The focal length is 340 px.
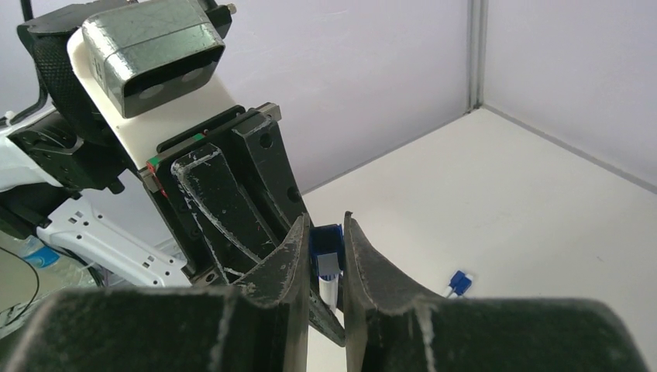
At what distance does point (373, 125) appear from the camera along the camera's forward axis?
2.801 ft

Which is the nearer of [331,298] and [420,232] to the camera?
[331,298]

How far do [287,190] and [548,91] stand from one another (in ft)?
2.332

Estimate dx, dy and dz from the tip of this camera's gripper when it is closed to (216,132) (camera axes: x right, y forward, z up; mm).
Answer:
(-52, 5, 42)

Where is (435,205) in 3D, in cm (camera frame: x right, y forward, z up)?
(20.1, 64.3, -3.8)

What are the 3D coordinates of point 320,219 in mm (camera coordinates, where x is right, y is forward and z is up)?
(-23, 695, -69)

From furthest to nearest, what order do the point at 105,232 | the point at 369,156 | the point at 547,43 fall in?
1. the point at 369,156
2. the point at 547,43
3. the point at 105,232

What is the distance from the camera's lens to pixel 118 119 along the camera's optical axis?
0.461 ft

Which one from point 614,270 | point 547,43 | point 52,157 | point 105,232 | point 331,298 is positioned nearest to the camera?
point 331,298

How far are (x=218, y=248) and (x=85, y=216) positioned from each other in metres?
0.374

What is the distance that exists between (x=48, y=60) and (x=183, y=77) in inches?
3.35

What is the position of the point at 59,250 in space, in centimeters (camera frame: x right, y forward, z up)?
(-35.1, 42.6, -8.3)

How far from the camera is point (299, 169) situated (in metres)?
0.833

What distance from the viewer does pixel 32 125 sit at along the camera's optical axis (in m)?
0.214

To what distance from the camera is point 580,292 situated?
1.534 feet

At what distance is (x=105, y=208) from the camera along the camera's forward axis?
68.4 centimetres

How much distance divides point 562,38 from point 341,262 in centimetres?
69.6

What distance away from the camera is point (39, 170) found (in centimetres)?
23.3

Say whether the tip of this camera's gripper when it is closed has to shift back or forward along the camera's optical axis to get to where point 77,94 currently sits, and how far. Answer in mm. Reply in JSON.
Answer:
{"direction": "forward", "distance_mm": 30}

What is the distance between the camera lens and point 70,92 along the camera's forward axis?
17.7 centimetres

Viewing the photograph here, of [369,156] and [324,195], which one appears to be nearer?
[324,195]

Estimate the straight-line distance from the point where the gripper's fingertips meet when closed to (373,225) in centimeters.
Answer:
50.9

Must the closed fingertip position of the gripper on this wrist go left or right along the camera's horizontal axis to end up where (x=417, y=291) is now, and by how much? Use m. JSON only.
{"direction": "right", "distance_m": 0.021}

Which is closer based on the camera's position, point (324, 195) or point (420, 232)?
point (420, 232)

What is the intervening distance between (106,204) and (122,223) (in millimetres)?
57

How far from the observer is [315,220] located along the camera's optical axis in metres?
0.695

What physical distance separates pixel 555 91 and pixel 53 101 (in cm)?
78.5
